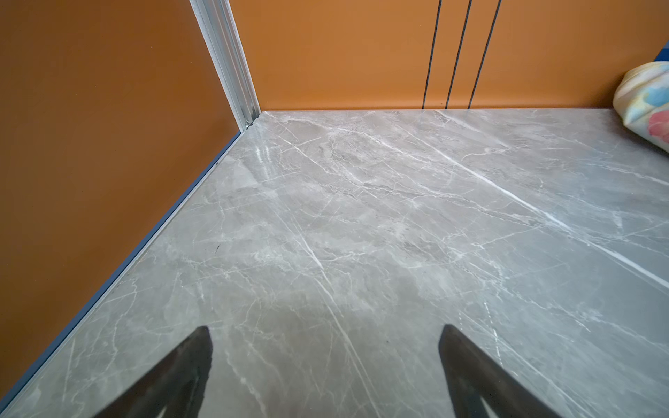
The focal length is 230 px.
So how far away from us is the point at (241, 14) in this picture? 38.2 centimetres
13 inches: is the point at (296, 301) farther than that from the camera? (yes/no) No
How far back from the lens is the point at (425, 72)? 37.9 centimetres
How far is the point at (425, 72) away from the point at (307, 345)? 40.1 centimetres
